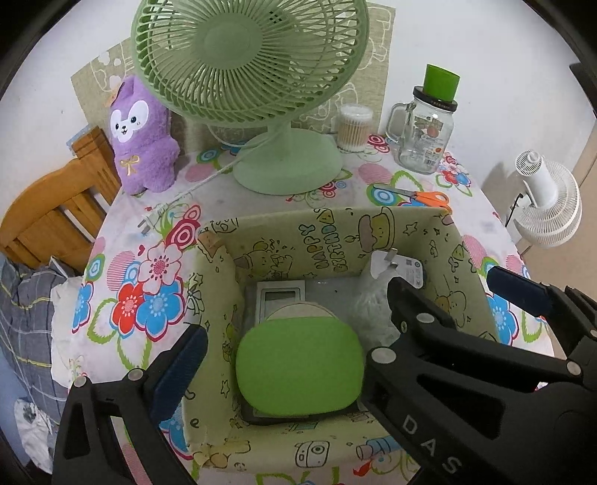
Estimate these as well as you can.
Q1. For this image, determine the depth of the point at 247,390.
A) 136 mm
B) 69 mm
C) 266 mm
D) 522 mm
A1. A

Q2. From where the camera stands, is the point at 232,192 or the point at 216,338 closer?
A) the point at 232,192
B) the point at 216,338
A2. B

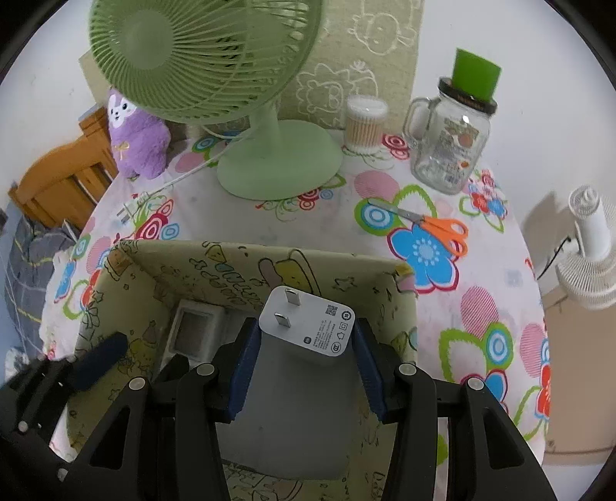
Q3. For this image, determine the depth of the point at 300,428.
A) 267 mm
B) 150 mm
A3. B

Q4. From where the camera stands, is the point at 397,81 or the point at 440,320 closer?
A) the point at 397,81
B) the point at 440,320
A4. B

